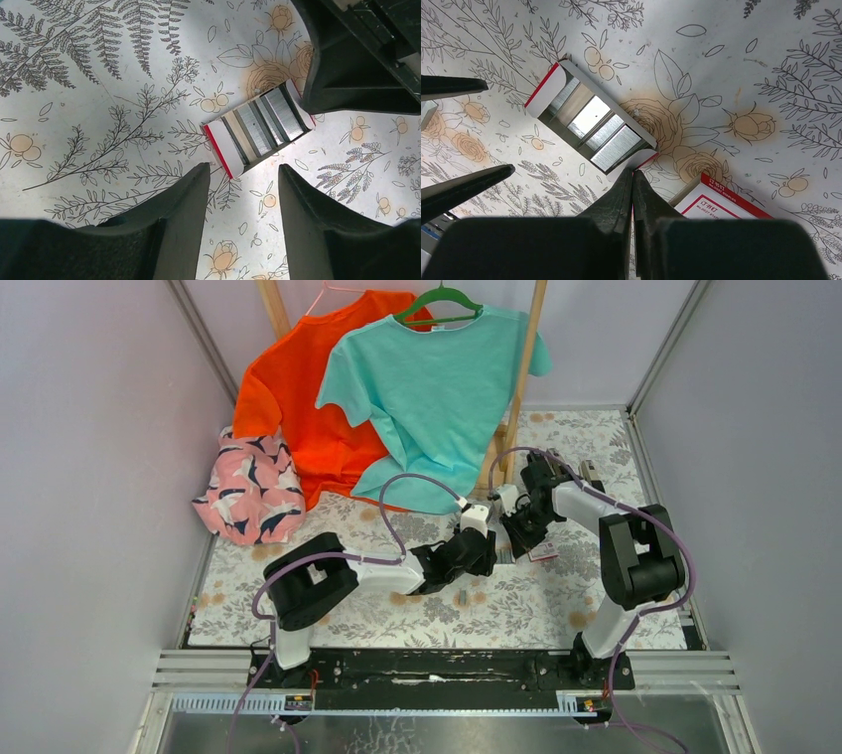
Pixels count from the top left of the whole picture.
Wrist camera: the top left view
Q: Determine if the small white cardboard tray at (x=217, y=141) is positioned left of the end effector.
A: yes
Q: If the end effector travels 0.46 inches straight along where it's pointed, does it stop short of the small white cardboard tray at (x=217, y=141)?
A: yes
